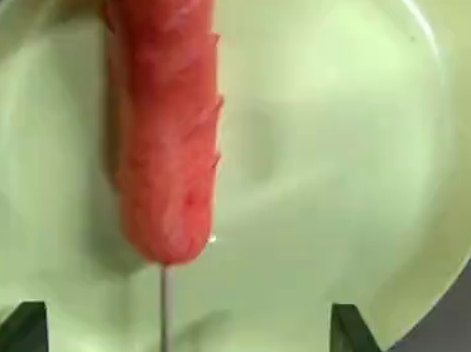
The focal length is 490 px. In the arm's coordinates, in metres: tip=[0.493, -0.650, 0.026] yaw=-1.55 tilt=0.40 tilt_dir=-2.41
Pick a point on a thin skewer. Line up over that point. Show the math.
Thin skewer: at (167, 348)
Spot straight below the gripper: (180, 273)
Error right in the picture ≈ -0.007 m
Error up in the picture ≈ -0.028 m
Picture right, in the arm's axes = (cos(yaw), sin(yaw)) = (cos(-1.55), sin(-1.55)) = (0.021, -1.000)
Picture up, in the arm's axes = (-sin(yaw), cos(yaw)) = (1.000, 0.021)
Move = error right × picture right + error up × picture up = -0.007 × (0.021, -1.000) + (-0.028) × (1.000, 0.021) = (-0.028, 0.006) m
Target = tip + move = (0.493, -0.650) + (-0.028, 0.006) = (0.465, -0.644) m
Distance to move = √((-0.028)² + 0.006²) = 0.029 m
Lined up already (within 0.02 m)? 0.029 ≥ 0.02, so no
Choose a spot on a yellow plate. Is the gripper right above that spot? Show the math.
Yellow plate: at (342, 160)
Spot straight below the gripper: (180, 273)
Error right in the picture ≈ 0.061 m
Error up in the picture ≈ 0.036 m
Picture right, in the arm's axes = (cos(yaw), sin(yaw)) = (cos(-1.55), sin(-1.55)) = (0.021, -1.000)
Picture up, in the arm's axes = (-sin(yaw), cos(yaw)) = (1.000, 0.021)
Move = error right × picture right + error up × picture up = 0.061 × (0.021, -1.000) + 0.036 × (1.000, 0.021) = (0.037, -0.060) m
Target = tip + move = (0.493, -0.650) + (0.037, -0.060) = (0.530, -0.710) m
Distance to move = √(0.037² + (-0.060)²) = 0.070 m
Lined up (within 0.02 m)? 0.070 ≥ 0.02, so no
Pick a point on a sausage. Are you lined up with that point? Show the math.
Sausage: at (162, 85)
Spot straight below the gripper: (180, 273)
Error right in the picture ≈ -0.004 m
Error up in the picture ≈ 0.074 m
Picture right, in the arm's axes = (cos(yaw), sin(yaw)) = (cos(-1.55), sin(-1.55)) = (0.021, -1.000)
Picture up, in the arm's axes = (-sin(yaw), cos(yaw)) = (1.000, 0.021)
Move = error right × picture right + error up × picture up = -0.004 × (0.021, -1.000) + 0.074 × (1.000, 0.021) = (0.074, 0.006) m
Target = tip + move = (0.493, -0.650) + (0.074, 0.006) = (0.567, -0.644) m
Distance to move = √(0.074² + 0.006²) = 0.074 m
Lined up (within 0.02 m)? 0.074 ≥ 0.02, so no
